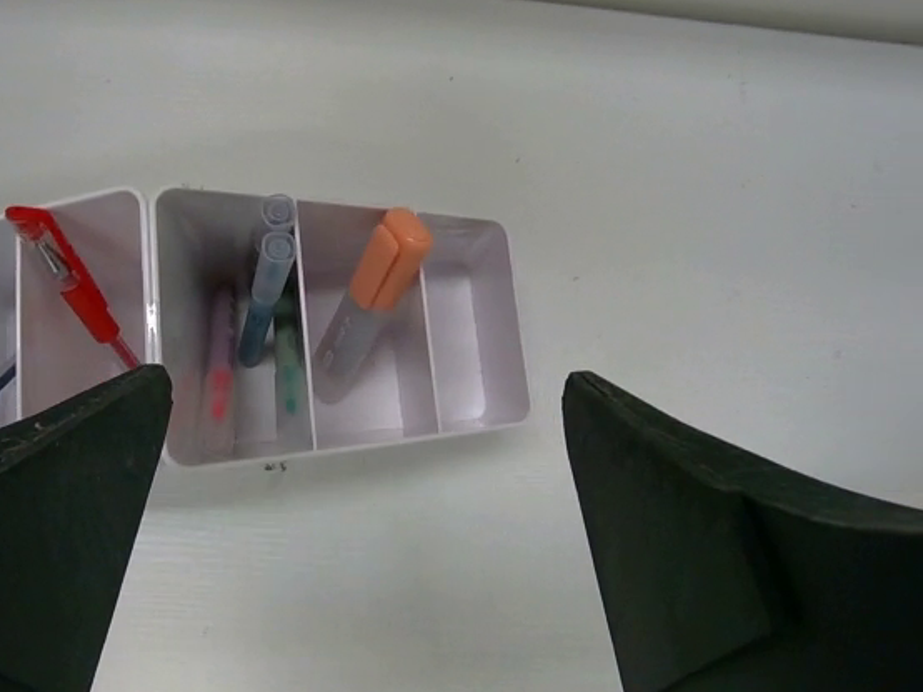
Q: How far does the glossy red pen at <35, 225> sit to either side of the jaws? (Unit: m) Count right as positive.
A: -0.116
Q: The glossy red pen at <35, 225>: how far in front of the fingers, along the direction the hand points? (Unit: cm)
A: 8.1
